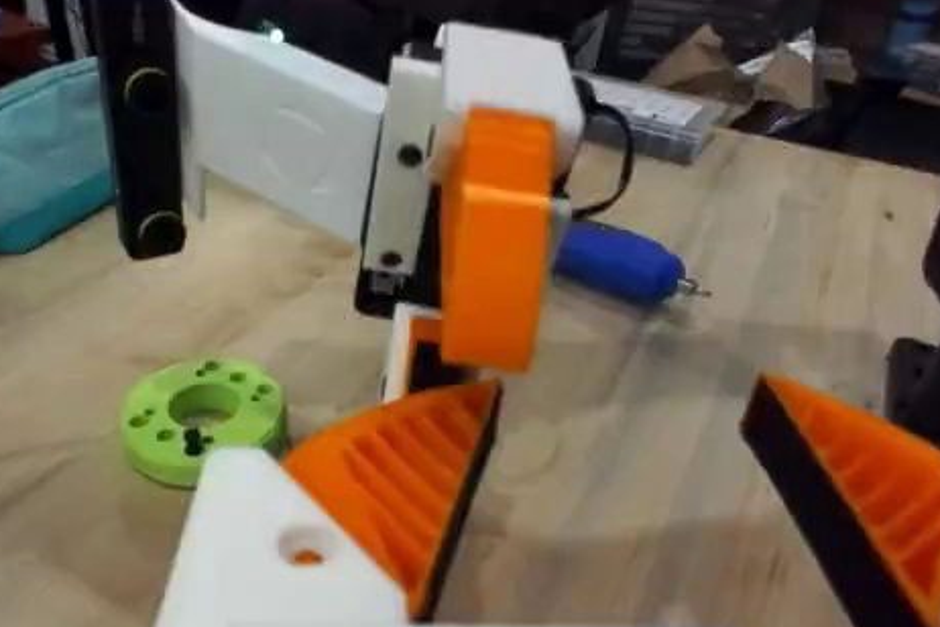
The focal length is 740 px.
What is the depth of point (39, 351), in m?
0.465
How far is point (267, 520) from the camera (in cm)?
11.3
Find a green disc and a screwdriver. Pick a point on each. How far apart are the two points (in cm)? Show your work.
Green disc: at (208, 404), depth ~ 42.2 cm
Screwdriver: at (619, 261), depth ~ 53.0 cm
Difference across the image ~ 28.2 cm
Depth difference = 53.0 - 42.2 = 10.8 cm
Distance = sqrt(difference across the image**2 + depth difference**2) = sqrt(28.2**2 + 10.8**2) = 30.2 cm
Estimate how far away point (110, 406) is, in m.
0.427
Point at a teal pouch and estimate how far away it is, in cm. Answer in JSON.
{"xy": [9, 167], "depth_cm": 54.0}
